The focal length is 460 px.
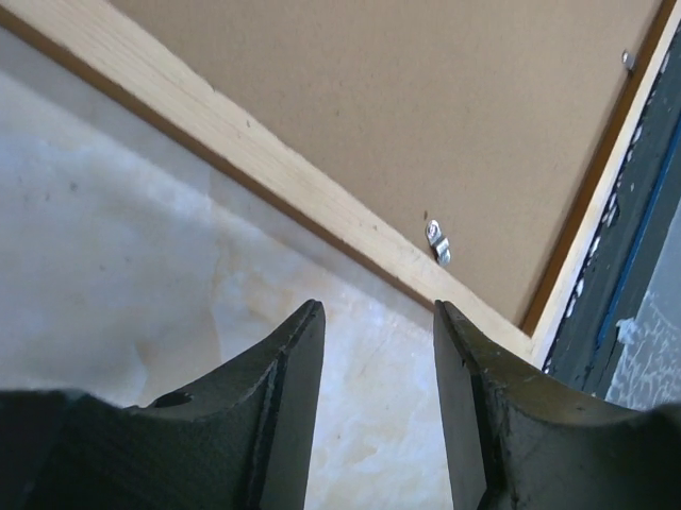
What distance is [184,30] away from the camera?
128mm

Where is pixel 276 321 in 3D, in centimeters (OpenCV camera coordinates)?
(-2.3, 2.4, 17.2)

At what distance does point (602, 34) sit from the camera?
0.842 ft

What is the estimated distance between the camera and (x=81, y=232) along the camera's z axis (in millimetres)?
130

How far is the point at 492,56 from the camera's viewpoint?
0.667 ft

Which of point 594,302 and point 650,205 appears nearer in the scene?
point 594,302

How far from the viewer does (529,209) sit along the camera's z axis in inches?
9.54

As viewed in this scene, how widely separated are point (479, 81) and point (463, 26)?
0.024 metres

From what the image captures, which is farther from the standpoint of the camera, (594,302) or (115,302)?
(594,302)

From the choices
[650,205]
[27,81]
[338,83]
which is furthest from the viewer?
[650,205]

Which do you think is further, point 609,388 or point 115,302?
point 609,388

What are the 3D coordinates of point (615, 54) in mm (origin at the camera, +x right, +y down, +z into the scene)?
(171, -125, 269)

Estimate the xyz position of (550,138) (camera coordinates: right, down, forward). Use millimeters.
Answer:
(116, -64, 244)

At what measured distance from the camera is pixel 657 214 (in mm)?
366

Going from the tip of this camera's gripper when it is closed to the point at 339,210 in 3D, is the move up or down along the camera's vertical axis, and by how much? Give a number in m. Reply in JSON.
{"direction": "up", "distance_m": 0.034}

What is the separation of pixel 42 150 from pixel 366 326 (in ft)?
0.428

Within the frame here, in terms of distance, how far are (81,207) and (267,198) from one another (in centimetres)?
5.1

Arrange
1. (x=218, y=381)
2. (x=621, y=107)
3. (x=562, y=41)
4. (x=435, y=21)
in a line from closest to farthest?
(x=218, y=381) < (x=435, y=21) < (x=562, y=41) < (x=621, y=107)

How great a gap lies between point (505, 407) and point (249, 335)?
11.4 centimetres

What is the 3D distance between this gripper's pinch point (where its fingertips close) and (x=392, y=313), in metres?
0.060

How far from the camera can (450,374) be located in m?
0.110

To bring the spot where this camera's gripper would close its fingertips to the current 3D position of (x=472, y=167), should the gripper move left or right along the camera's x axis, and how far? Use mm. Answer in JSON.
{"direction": "right", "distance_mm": 49}

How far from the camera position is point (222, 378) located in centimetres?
8.8

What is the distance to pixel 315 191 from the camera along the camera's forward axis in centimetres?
14.9

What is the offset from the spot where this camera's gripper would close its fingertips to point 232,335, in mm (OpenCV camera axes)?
(-50, 9, 14)

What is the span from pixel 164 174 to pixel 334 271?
73mm

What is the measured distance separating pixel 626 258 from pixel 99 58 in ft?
1.250
